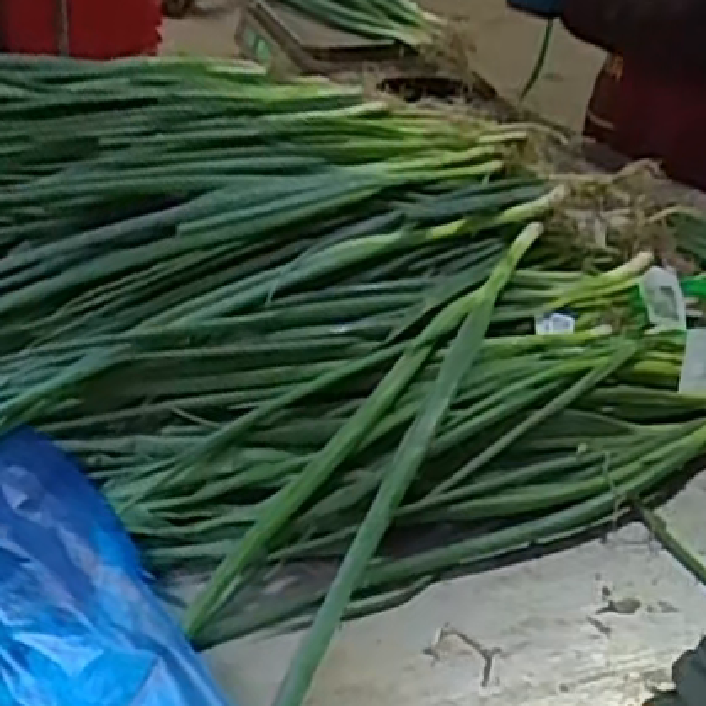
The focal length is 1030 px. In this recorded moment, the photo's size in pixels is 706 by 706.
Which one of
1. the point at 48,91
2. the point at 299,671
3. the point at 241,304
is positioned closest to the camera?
the point at 299,671

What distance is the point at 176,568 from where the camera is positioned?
2.331 feet

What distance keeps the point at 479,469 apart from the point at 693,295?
0.361 meters

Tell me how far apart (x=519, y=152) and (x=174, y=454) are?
1.868 feet

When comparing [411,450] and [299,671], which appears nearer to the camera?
[299,671]

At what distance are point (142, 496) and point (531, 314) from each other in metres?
0.394

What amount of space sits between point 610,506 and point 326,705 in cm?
29.1

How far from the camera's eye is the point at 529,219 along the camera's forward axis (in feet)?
3.357

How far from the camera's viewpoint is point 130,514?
71.9cm

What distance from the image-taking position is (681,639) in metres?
0.711

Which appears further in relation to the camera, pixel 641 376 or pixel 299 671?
pixel 641 376

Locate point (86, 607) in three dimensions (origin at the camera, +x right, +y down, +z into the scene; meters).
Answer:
(-0.170, 0.163, 0.651)

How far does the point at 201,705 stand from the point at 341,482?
0.685 feet

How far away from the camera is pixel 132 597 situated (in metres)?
0.636

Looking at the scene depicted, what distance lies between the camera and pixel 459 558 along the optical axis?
75.0 centimetres

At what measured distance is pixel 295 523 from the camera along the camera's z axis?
71.0 cm

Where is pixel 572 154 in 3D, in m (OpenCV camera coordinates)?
(0.273, -0.248, 1.299)

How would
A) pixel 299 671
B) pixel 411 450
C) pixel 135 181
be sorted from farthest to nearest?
pixel 135 181 > pixel 411 450 > pixel 299 671

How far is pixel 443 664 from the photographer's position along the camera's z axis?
26.43 inches

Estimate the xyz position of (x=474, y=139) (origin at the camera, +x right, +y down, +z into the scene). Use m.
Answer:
(0.133, -0.235, 1.144)

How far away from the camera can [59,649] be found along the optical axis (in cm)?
64.1

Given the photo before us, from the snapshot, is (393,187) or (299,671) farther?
(393,187)

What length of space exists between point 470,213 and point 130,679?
0.561 m
